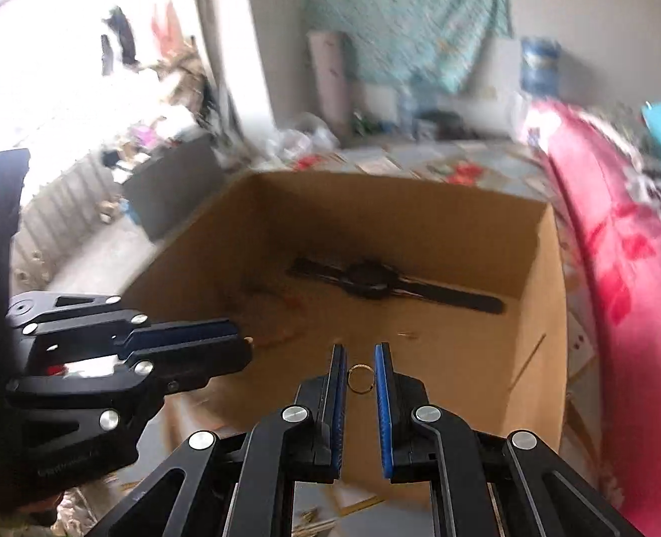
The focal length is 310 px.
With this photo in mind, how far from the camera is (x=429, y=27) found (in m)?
1.43

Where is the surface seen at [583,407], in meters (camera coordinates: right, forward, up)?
(0.205, 0.170, -0.115)

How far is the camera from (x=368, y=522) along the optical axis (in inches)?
6.06

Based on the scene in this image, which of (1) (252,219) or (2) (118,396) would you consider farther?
(1) (252,219)

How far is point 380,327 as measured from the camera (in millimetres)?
268

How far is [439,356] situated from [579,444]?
0.15 m

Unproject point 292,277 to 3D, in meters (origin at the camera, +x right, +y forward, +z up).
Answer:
(-0.041, 0.337, -0.009)

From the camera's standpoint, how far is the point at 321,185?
292 millimetres

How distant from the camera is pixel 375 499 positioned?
165 mm

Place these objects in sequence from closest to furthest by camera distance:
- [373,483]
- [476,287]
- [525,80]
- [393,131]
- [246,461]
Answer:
1. [246,461]
2. [373,483]
3. [476,287]
4. [525,80]
5. [393,131]

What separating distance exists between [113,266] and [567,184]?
1.91m

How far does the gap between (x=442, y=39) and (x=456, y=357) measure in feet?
6.69

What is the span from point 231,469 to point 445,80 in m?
2.15

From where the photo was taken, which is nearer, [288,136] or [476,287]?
[476,287]

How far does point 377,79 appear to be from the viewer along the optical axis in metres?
1.80

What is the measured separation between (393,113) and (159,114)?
1.58 meters

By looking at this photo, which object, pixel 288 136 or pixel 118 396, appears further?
pixel 288 136

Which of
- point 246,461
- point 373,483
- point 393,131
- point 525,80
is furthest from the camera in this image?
point 393,131

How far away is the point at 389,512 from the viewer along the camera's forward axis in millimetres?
157

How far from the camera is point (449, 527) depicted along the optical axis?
40 millimetres

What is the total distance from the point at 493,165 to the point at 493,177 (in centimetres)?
4.8

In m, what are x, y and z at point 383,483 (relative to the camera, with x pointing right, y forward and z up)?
(0.033, 0.172, -0.148)

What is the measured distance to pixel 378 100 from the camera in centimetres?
190.7
